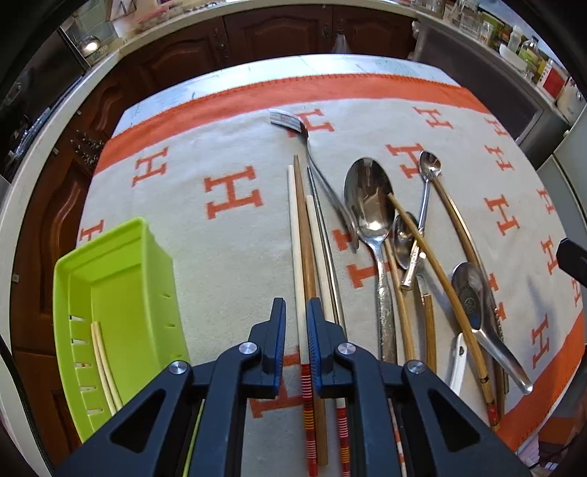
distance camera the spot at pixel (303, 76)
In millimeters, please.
About 250 millimeters.
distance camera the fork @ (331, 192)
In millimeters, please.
About 169 millimeters.
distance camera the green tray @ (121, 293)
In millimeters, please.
About 149 millimeters.
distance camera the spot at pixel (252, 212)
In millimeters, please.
About 172 millimeters.
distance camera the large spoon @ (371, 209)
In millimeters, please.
About 150 millimeters.
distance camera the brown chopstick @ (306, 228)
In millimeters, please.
About 163 millimeters.
